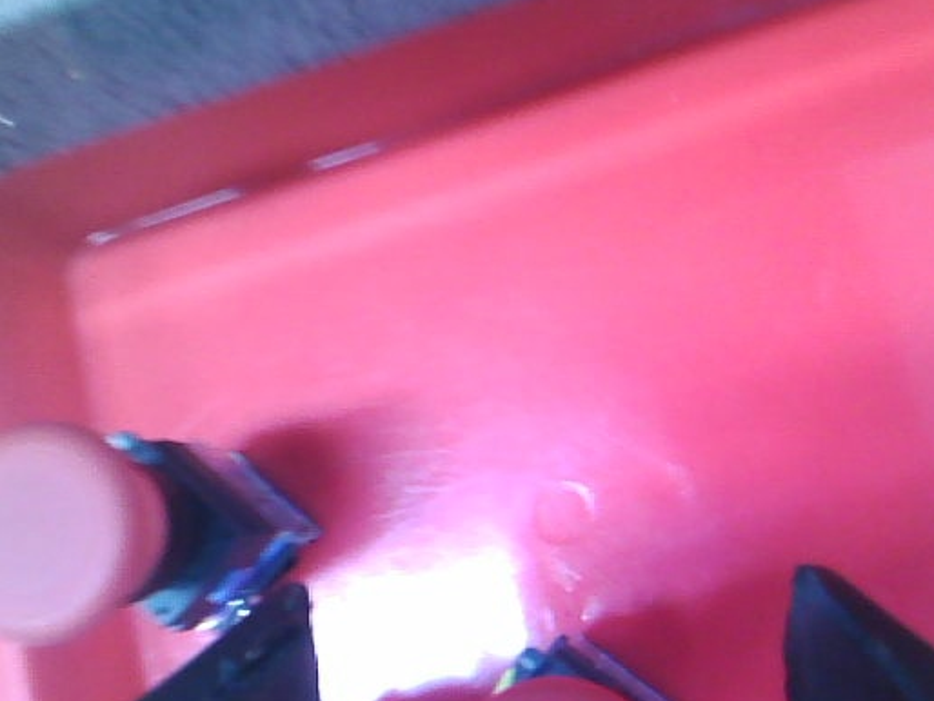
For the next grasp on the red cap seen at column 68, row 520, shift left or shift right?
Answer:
left
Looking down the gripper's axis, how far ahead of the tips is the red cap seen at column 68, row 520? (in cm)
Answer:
around 4 cm
